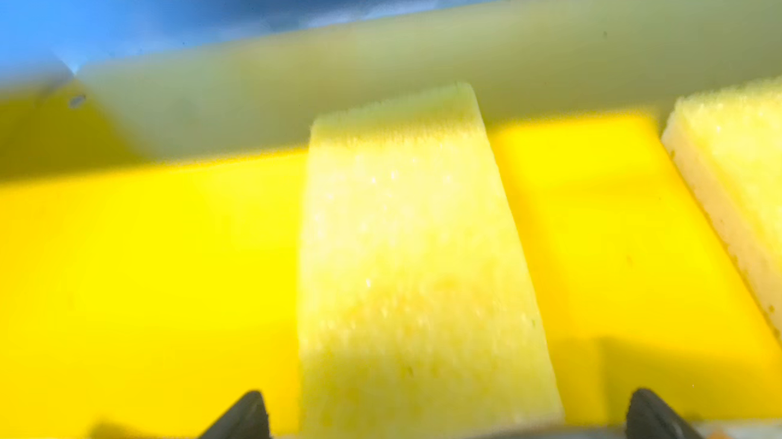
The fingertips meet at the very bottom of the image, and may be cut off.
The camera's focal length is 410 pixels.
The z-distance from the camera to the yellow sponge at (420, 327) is 114mm.
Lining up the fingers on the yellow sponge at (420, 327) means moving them 4mm left and 3mm up.
